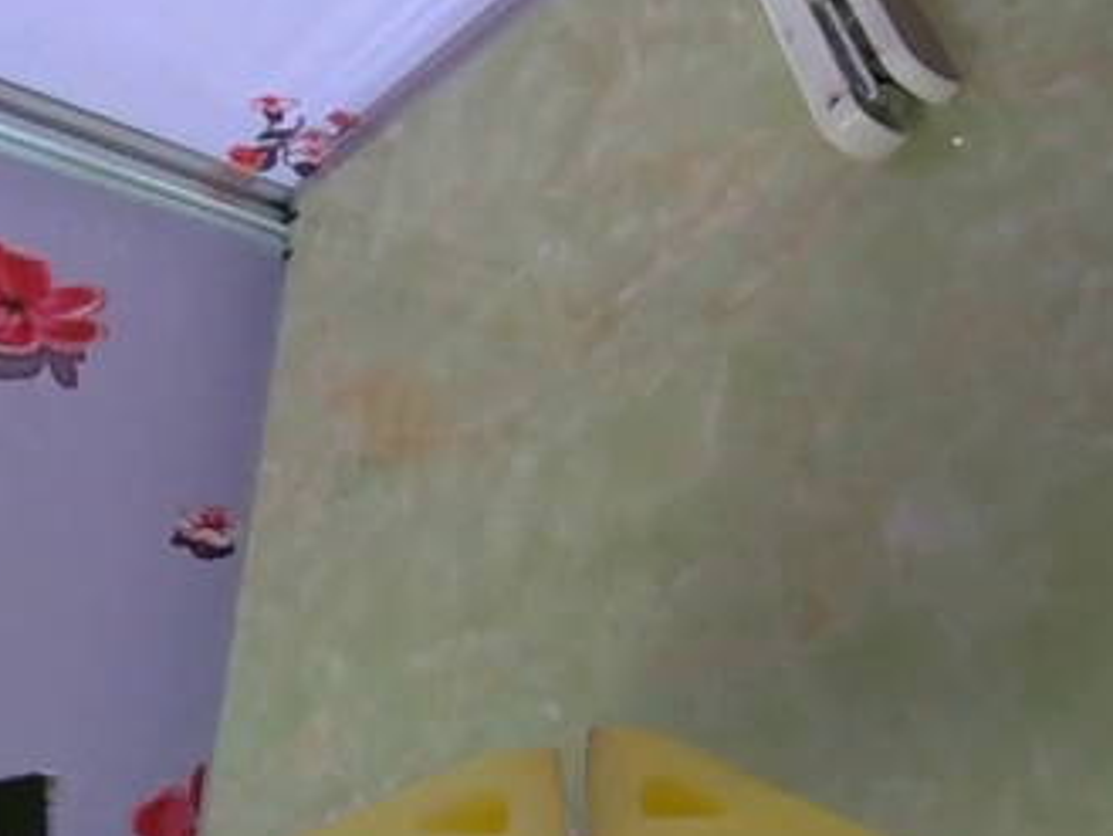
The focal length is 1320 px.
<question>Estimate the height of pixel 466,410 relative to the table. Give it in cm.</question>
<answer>0.0 cm</answer>
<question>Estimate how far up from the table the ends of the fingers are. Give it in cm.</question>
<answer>23.9 cm</answer>
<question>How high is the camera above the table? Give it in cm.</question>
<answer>30.0 cm</answer>
